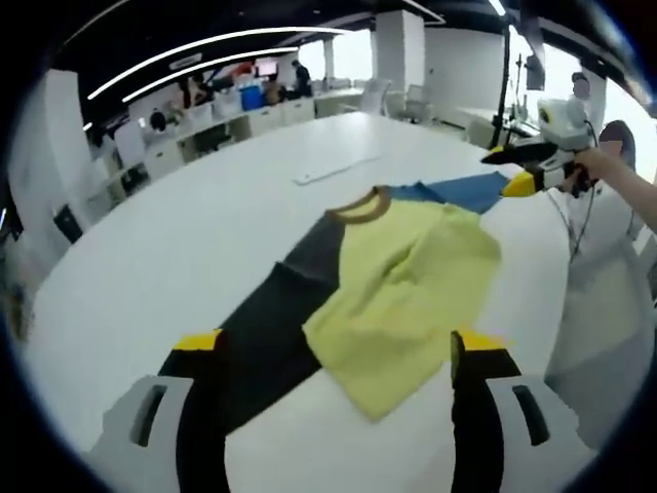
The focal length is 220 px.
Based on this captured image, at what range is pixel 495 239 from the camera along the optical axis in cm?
30.4

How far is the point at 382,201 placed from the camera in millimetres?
407

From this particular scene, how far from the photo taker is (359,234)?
1.122 feet

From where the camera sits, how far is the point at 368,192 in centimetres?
44.1

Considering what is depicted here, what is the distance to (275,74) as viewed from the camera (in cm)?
383.3

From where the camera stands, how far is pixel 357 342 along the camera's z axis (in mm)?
206

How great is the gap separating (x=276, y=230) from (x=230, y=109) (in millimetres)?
2197

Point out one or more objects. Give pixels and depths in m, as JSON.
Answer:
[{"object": "big white table", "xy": [185, 236], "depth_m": 0.374}, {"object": "brown collar", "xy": [369, 212], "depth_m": 0.385}]

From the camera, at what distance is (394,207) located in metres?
0.391

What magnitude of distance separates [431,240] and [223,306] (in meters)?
0.304

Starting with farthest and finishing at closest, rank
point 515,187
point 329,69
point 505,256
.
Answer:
point 329,69 → point 505,256 → point 515,187

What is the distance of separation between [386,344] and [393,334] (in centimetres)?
1.5

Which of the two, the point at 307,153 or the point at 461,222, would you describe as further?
the point at 307,153

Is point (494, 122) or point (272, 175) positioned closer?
point (272, 175)

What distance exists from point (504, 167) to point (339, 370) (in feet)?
2.567

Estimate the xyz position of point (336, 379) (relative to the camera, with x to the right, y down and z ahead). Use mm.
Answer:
(-1, 140, 189)

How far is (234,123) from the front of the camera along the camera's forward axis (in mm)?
2151

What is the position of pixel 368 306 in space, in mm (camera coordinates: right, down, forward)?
(35, 75, 240)
